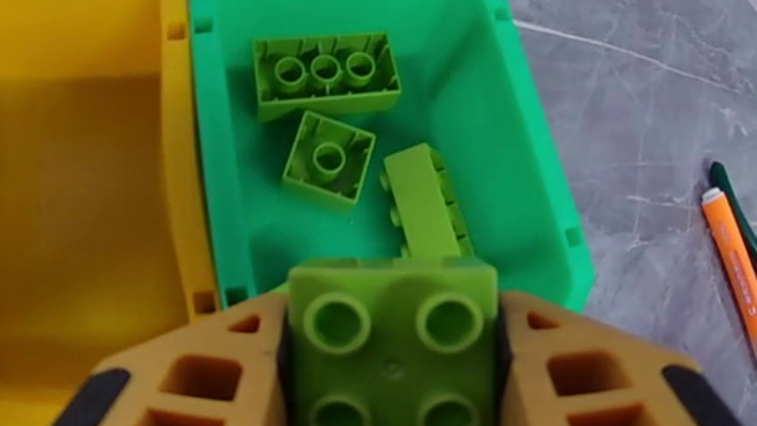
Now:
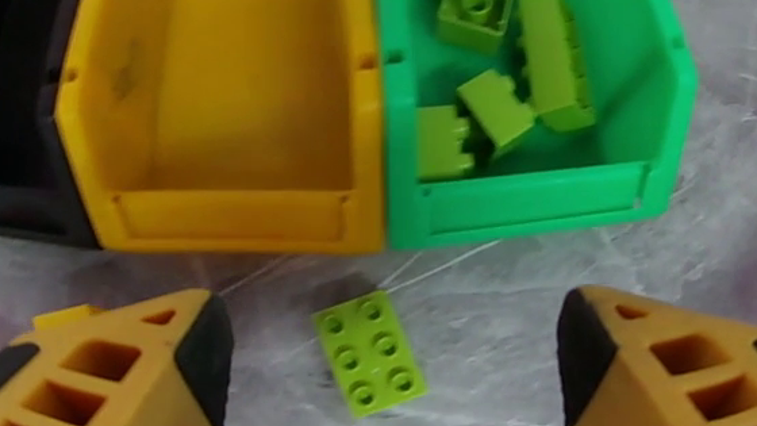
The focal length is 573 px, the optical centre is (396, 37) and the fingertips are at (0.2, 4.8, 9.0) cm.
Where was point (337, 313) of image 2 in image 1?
out of view
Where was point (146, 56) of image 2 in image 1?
out of view
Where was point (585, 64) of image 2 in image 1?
[462, 218]
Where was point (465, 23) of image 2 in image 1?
[317, 187]
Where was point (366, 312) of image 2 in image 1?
out of view
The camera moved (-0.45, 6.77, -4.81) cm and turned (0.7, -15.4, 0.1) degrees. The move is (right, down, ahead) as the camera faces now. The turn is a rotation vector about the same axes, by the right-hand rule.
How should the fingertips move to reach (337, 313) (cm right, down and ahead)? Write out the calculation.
In image 1: out of view, so can't triangulate
Depth ≈ 20.6 cm
Right of the camera ≈ -2.4 cm
Down from the camera ≈ 10.9 cm
From the fingertips = (right, down, depth) - fingertips = (-2.4, 10.9, 20.6) - (0.2, 4.8, 9.0) = (-2.6, 6.1, 11.6) cm
Between the fingers? no
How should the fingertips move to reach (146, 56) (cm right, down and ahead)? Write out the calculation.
In image 1: out of view, so can't triangulate
Depth ≈ 25.4 cm
Right of the camera ≈ -12.0 cm
Down from the camera ≈ 0.9 cm
From the fingertips = (right, down, depth) - fingertips = (-12.0, 0.9, 25.4) - (0.2, 4.8, 9.0) = (-12.2, -3.9, 16.4) cm
Between the fingers? no
